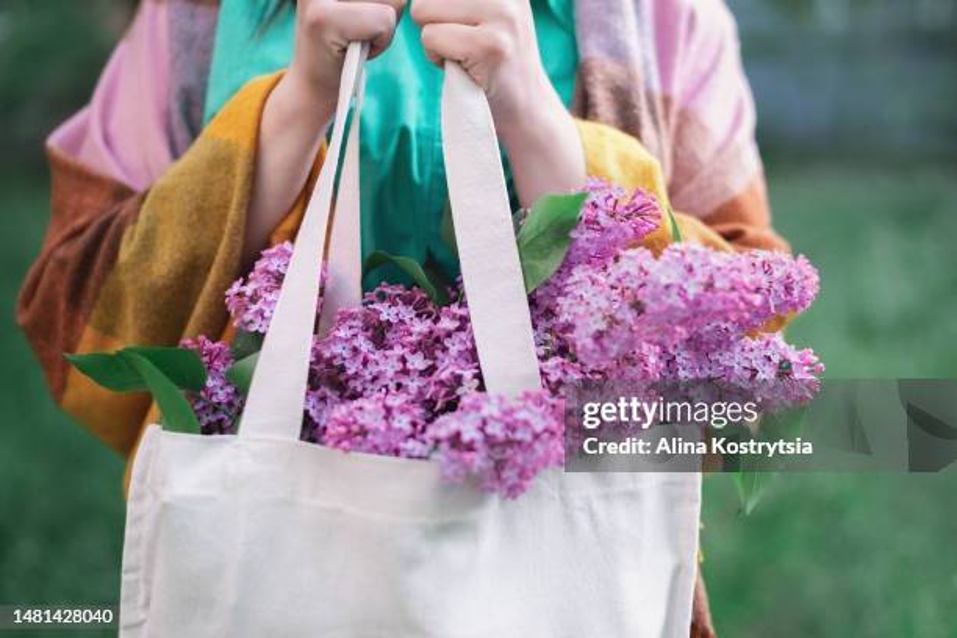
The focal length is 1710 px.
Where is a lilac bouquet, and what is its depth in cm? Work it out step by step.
Location: (577, 340)
Edge pixels: (164, 415), (817, 288)
Apparent size = √((817 − 164)² + (415 − 288)²) = 665 px
Actual size ≈ 41.4 cm
Depth = focal length × actual size ÷ apparent size = 1710 × 41.4 ÷ 665 = 106.5 cm
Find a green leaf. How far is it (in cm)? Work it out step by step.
Location: (132, 377)
Edge pixels: (66, 358), (205, 369)
Apparent size = √((205 − 66)² + (369 − 358)²) = 139 px
Actual size ≈ 9.1 cm
Depth = focal length × actual size ÷ apparent size = 1710 × 9.1 ÷ 139 = 111.9 cm
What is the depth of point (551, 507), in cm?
105.2
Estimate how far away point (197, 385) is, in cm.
110.4
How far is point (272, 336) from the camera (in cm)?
106.4
